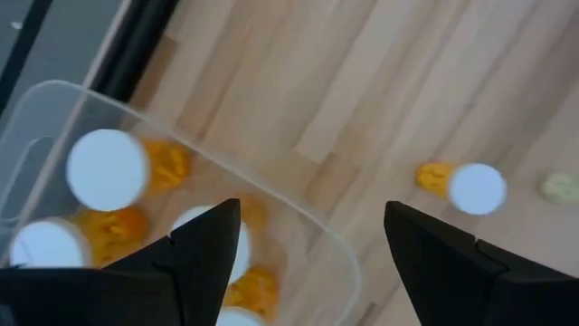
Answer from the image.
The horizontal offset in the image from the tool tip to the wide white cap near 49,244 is 0.14 metres left.
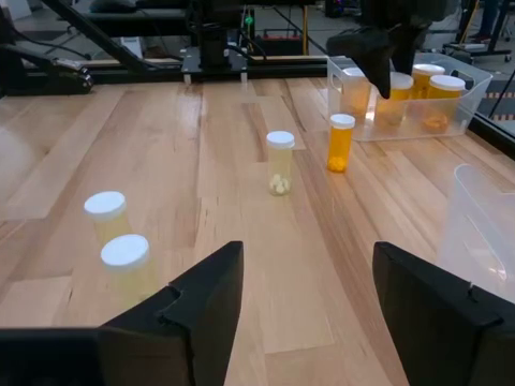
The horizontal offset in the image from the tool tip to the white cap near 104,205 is 0.13 metres left.
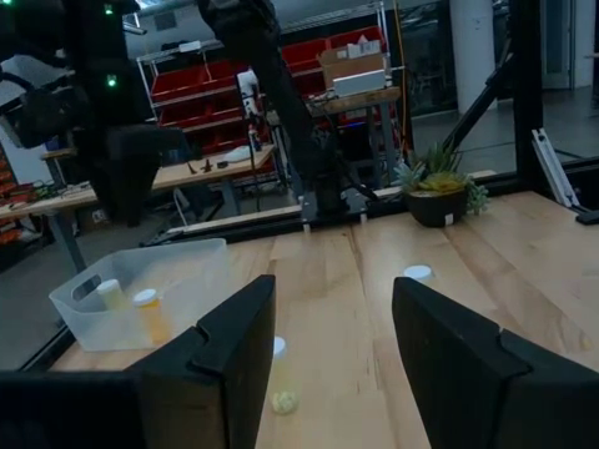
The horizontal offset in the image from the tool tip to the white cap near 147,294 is 0.19 metres left.
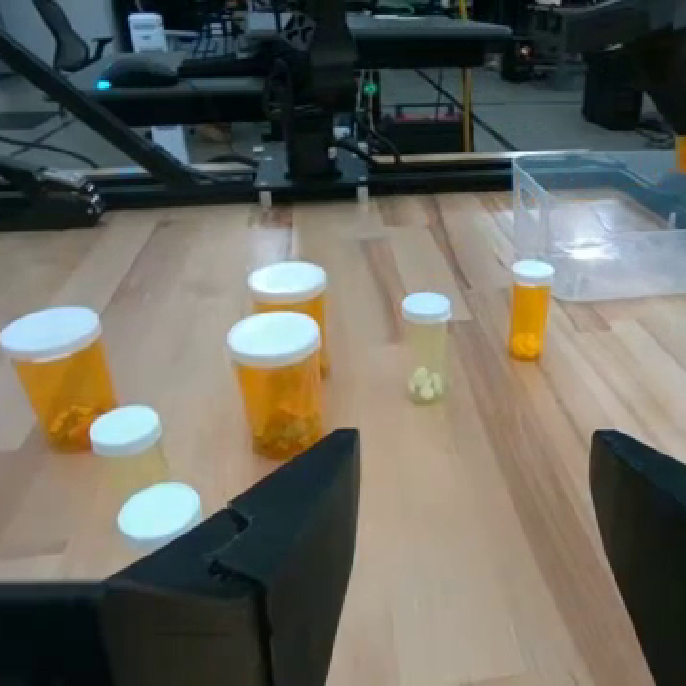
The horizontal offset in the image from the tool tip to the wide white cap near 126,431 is 0.13 metres left.
